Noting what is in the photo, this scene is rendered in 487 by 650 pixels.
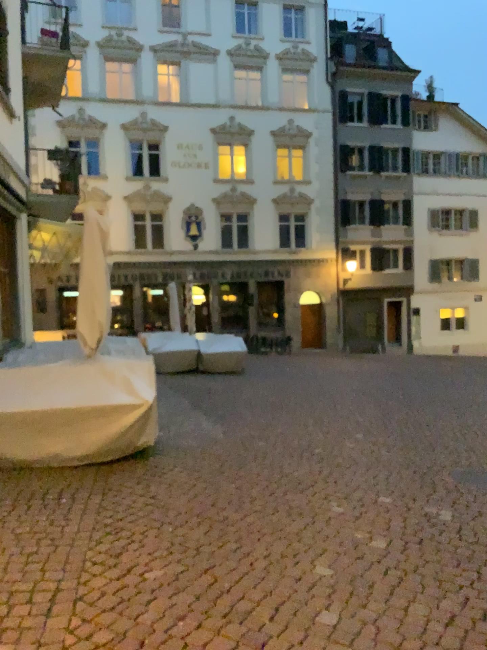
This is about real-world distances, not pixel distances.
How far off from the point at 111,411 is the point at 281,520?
200 cm

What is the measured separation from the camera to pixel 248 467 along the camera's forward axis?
4.91 m

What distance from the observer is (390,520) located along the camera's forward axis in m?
3.76

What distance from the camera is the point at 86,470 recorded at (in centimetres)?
472

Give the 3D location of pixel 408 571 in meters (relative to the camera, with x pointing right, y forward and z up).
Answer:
(0.91, 3.00, -1.39)

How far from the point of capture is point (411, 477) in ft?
15.7

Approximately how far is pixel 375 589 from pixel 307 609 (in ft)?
1.43

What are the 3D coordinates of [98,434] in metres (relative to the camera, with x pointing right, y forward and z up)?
(-1.27, 4.82, -1.03)

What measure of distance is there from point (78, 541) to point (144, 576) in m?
0.64

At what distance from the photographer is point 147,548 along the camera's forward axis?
3.20 metres

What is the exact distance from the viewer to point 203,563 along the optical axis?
3.01 m

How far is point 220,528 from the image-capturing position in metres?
3.53

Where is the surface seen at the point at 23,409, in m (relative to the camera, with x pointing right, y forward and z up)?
(-1.91, 4.75, -0.79)

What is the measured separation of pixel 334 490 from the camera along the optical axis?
4395 millimetres

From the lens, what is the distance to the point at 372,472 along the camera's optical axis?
489cm
